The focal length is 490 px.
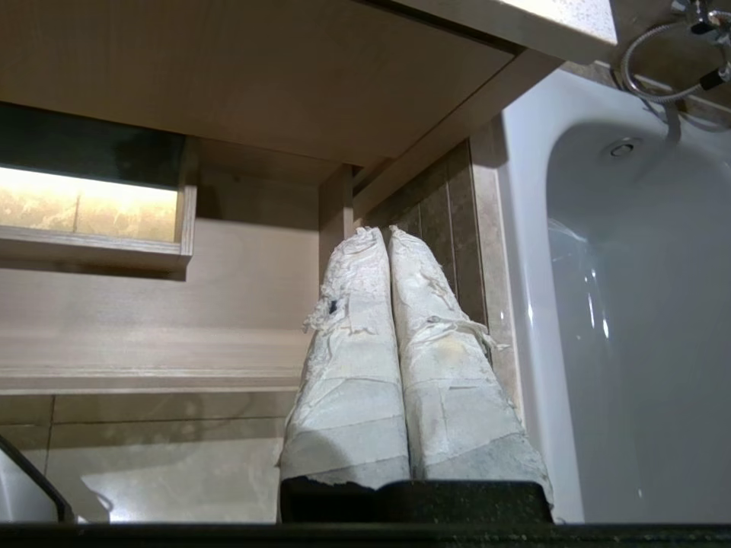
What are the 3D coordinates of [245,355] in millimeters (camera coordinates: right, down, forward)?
(-185, 125, 741)

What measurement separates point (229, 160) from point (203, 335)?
0.272 meters

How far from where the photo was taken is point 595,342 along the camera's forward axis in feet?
4.024

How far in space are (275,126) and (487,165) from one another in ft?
0.958

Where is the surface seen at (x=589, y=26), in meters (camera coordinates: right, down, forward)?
(0.218, -0.242, 0.486)

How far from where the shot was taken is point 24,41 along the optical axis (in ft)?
1.400

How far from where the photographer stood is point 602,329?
1242mm

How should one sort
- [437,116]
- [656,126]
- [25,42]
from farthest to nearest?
[656,126]
[437,116]
[25,42]

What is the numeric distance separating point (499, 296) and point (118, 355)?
511 mm

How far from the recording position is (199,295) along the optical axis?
72.5cm

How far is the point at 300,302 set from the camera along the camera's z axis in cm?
80.8

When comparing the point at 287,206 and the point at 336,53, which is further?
the point at 287,206

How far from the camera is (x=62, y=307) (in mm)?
629

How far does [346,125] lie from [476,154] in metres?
0.186

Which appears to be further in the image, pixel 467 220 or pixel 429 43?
pixel 467 220

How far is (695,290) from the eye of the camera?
43.13 inches

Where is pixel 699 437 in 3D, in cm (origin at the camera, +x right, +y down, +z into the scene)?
(71.9, 35.3, 107.9)

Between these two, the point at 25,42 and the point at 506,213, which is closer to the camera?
the point at 25,42

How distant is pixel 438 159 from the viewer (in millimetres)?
736

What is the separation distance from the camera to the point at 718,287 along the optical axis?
1.064m

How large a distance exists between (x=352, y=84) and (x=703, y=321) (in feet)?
3.196

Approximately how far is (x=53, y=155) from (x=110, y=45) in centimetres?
29.9

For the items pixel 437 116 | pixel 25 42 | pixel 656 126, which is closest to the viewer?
pixel 25 42
